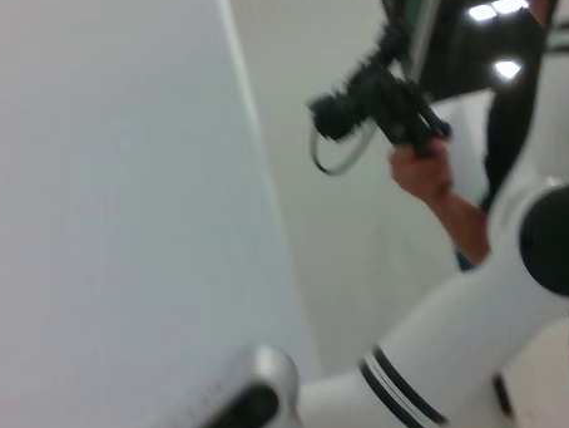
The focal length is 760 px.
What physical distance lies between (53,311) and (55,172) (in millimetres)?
148

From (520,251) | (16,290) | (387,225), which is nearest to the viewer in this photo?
(520,251)

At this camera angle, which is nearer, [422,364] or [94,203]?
[422,364]

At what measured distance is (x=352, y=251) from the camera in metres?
1.718

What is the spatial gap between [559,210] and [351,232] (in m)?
1.192

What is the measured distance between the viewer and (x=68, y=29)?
0.829 metres

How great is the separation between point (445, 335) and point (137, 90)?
43.8cm

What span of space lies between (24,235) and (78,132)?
0.406 ft

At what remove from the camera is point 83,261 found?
2.659 ft

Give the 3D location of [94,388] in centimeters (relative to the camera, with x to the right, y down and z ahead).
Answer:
(-19.7, 18.1, 79.5)

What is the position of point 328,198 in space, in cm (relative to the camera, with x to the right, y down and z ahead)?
(10.1, -3.4, 174.0)

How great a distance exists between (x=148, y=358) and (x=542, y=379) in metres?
1.186

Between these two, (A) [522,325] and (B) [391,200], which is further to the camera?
(B) [391,200]

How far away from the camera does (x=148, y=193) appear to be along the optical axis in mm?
819

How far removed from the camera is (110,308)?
805 millimetres

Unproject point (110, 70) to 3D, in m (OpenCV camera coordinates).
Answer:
(-0.189, -0.156, 0.829)

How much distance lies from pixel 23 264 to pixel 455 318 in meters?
0.468

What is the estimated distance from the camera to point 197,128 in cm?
82.7

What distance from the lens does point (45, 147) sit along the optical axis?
0.822 m

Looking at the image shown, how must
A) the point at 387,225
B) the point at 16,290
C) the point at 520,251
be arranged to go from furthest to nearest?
the point at 387,225
the point at 16,290
the point at 520,251

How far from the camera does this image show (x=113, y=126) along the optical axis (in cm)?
82.5

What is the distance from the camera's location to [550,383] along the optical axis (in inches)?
67.93
